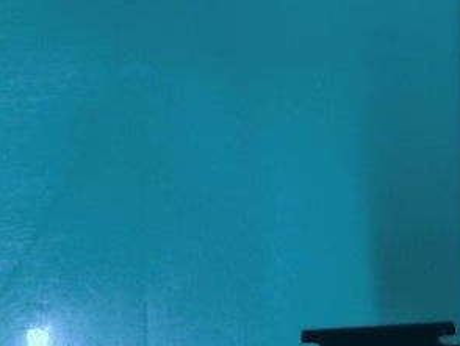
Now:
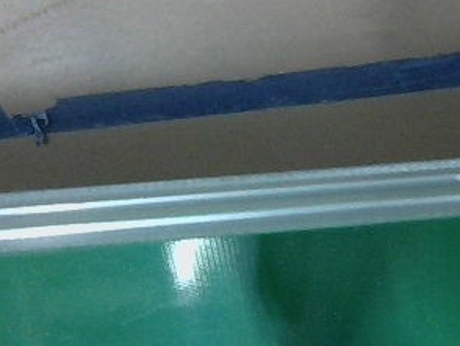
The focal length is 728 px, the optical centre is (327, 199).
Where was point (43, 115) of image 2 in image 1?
out of view
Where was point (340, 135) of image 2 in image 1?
out of view
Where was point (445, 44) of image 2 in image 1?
out of view
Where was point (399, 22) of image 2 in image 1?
out of view
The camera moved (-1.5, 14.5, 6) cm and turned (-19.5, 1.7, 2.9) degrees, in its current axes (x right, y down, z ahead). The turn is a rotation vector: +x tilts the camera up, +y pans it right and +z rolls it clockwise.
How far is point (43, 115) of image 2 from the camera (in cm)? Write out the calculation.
In image 1: out of view, so can't triangulate
Depth ≈ 20.9 cm
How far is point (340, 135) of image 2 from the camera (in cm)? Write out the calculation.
In image 1: out of view, so can't triangulate
Depth ≈ 21.3 cm
